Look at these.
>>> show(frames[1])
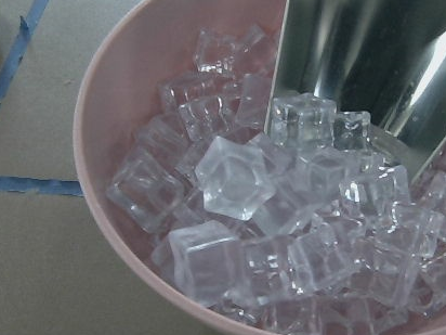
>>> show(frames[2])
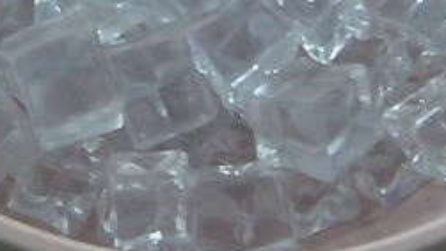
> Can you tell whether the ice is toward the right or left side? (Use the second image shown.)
right
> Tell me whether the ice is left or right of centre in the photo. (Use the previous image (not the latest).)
right
